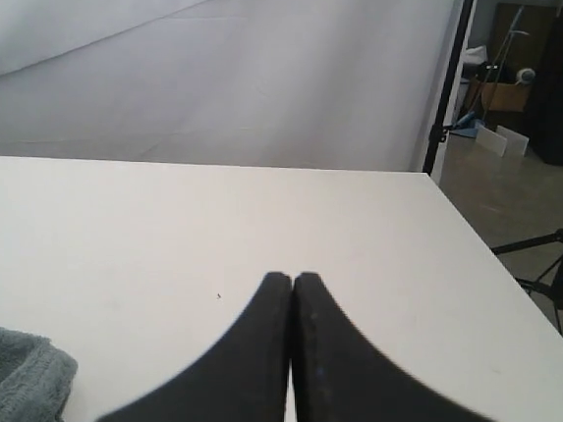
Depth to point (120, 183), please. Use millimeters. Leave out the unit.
620
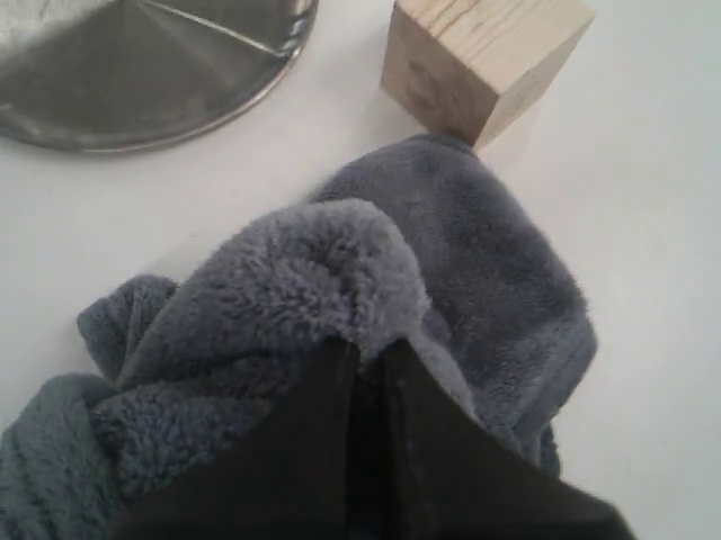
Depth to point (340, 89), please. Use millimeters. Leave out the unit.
372
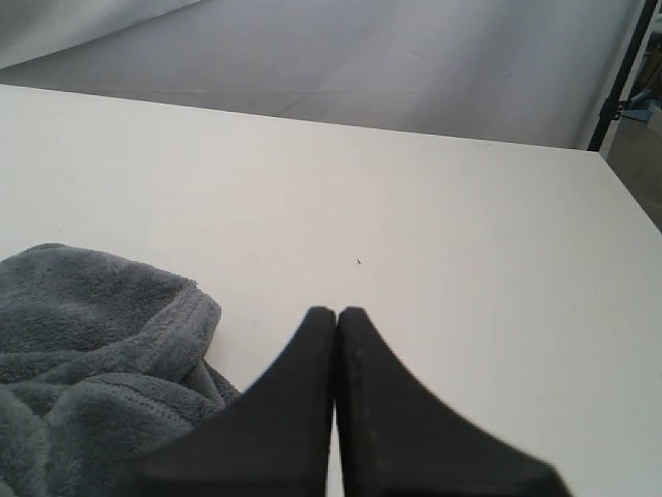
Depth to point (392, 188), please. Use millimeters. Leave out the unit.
547
